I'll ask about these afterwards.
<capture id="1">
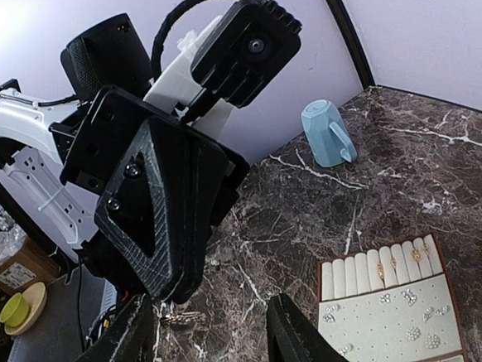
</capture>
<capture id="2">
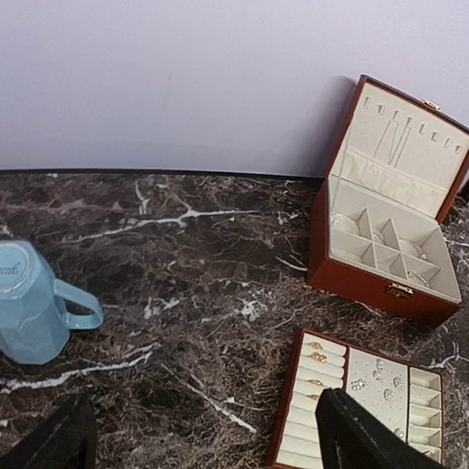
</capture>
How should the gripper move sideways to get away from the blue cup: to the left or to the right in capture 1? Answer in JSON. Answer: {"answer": "left"}
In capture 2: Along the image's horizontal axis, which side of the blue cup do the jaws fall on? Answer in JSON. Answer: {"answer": "right"}
